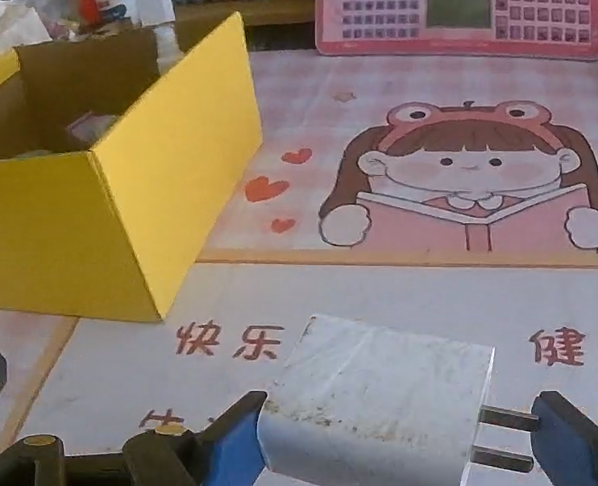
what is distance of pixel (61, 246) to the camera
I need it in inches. 13.0
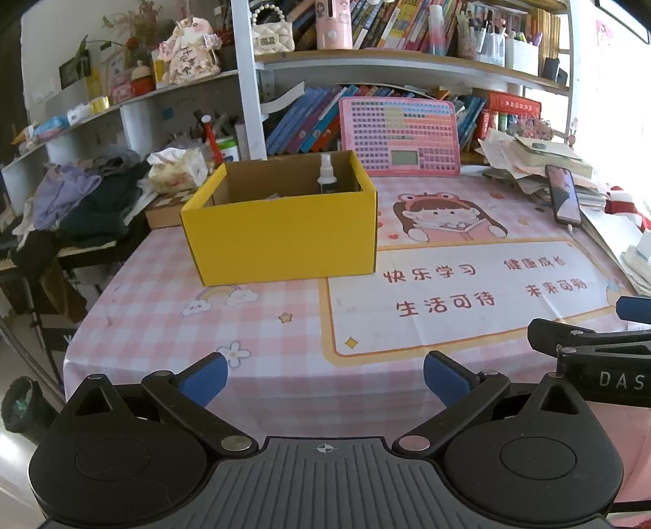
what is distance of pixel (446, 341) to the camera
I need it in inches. 12.1
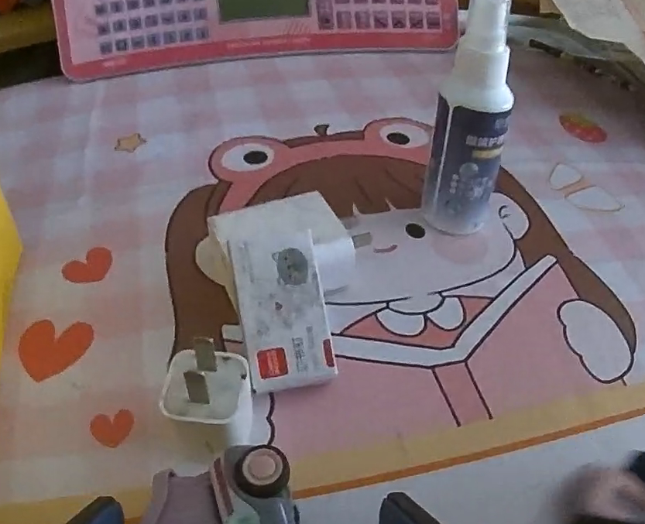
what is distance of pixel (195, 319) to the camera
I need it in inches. 9.2
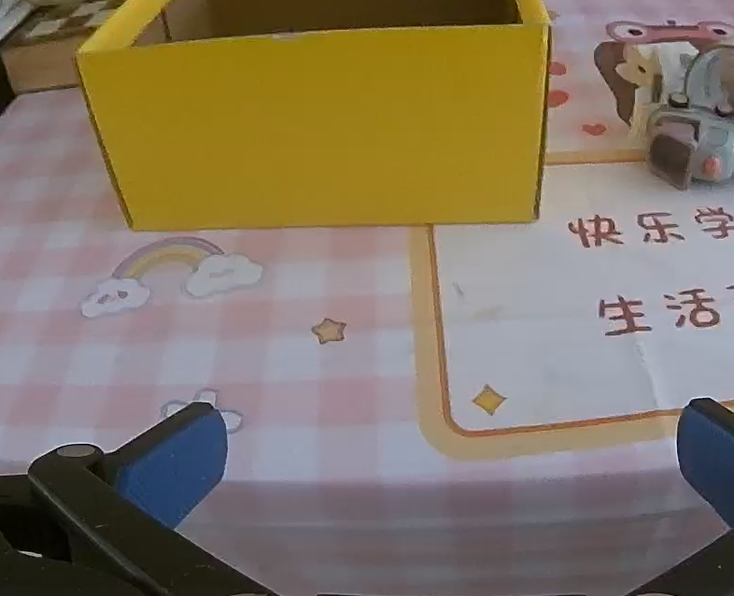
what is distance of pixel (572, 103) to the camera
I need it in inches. 18.3
